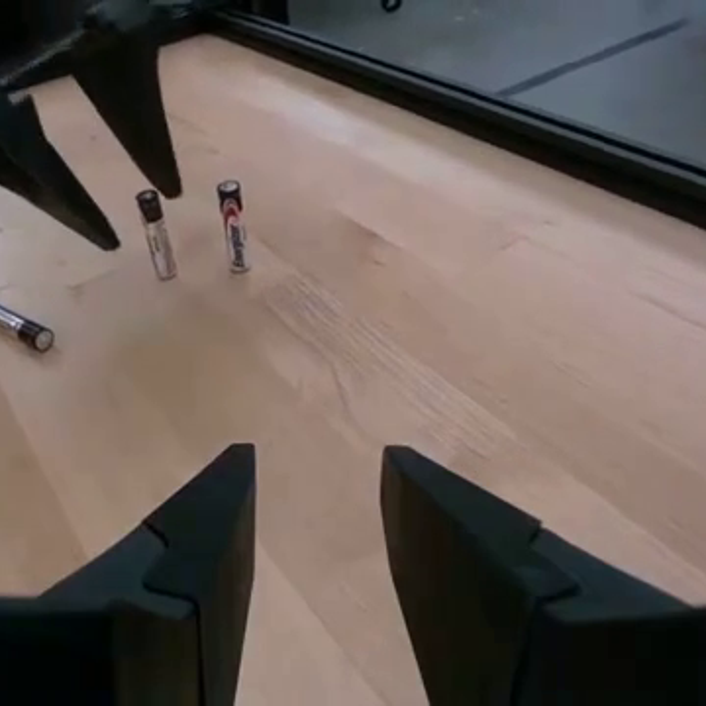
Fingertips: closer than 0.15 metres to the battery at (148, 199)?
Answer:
no
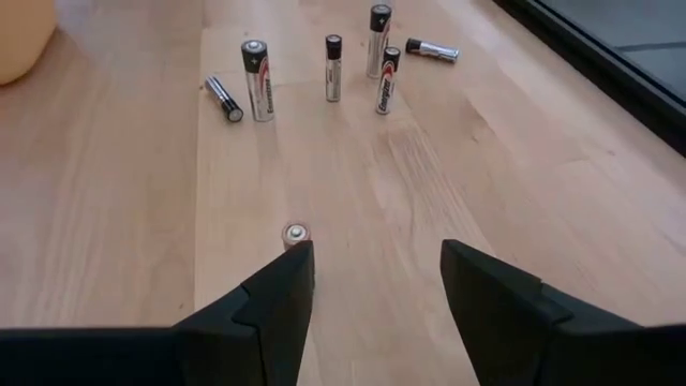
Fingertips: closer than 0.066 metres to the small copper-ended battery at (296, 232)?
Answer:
yes
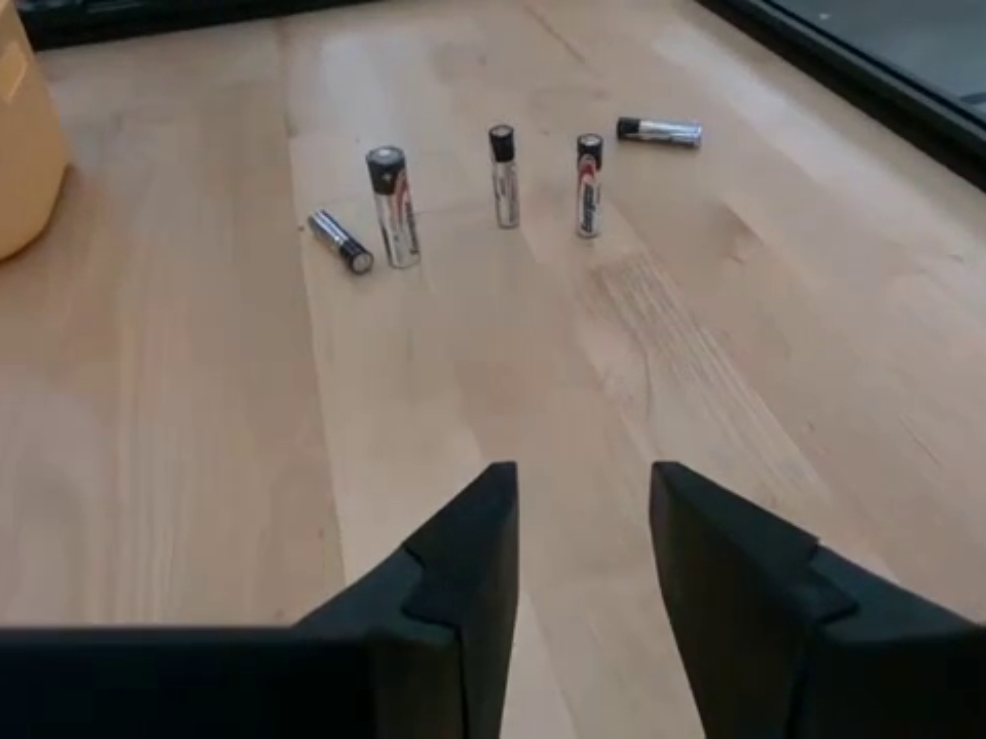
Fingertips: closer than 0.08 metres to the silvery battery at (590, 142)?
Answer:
no
